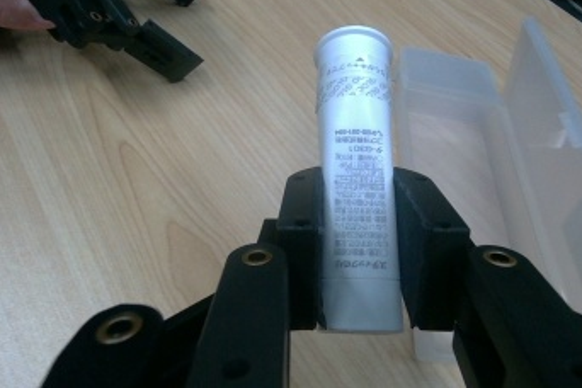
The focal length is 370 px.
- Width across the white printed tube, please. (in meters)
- 0.018 meters
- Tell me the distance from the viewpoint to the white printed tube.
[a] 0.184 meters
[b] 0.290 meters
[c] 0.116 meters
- c
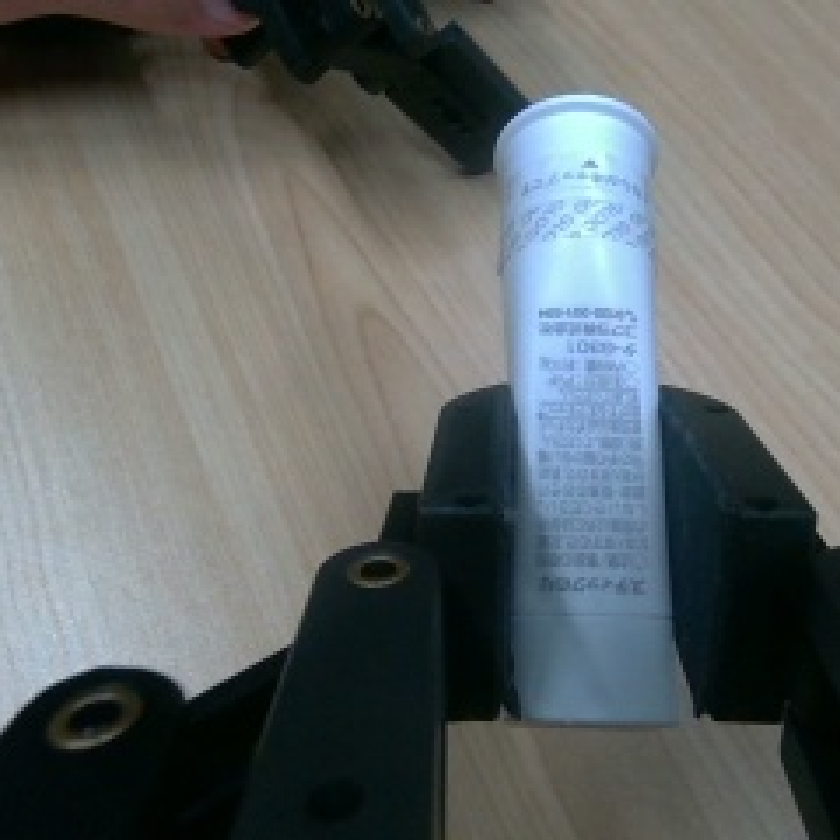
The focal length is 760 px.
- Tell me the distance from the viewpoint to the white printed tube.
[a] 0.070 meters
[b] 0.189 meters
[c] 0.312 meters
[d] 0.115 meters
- d
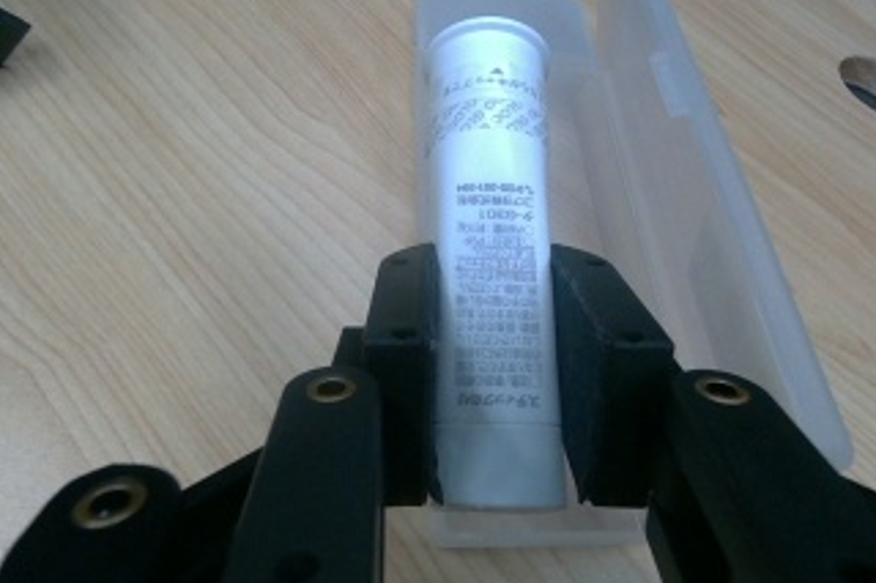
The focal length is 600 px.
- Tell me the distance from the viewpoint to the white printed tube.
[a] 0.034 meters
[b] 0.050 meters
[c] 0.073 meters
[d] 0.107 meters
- d
